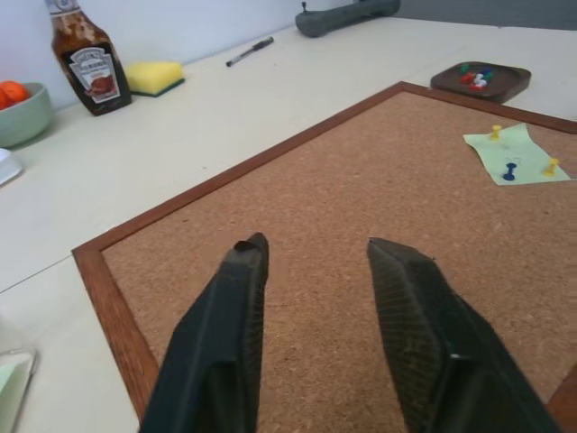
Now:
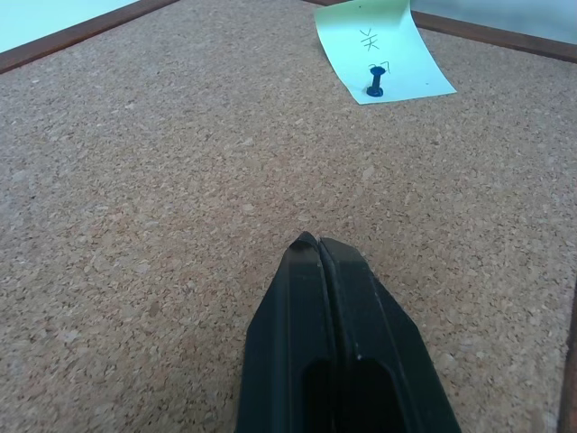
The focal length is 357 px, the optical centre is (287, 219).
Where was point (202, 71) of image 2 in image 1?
[395, 157]
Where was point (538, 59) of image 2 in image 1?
out of view
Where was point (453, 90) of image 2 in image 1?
[568, 178]
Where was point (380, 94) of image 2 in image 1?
[513, 179]
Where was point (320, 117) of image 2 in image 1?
[470, 191]
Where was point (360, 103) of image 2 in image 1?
[497, 184]
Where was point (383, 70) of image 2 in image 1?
[515, 165]
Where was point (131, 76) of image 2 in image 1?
[353, 158]
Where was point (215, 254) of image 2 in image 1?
hidden
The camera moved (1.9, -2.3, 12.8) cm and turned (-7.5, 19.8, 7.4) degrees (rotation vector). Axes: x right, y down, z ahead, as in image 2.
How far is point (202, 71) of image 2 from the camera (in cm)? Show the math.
Match in image 1: (395, 157)
Lens distortion: small
Corrected for the turn = (395, 157) rotated by (7.5, -19.8, -7.4) degrees = (258, 105)
Parallax in x = 258 - 202 = 56 px
Pixels from centre = 258 - 287 = -29 px
Depth = (focal length · move right - pixels from centre · move ahead) / parallax = (357 · 1.9 - (-29) · 12.8) / 56 = (678.3 - (-371.2)) / 56 = 1049.5 / 56 = 18.7 cm
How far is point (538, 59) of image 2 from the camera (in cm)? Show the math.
Match in image 1: out of view, so can't triangulate
Estimated depth ≈ 19.3 cm
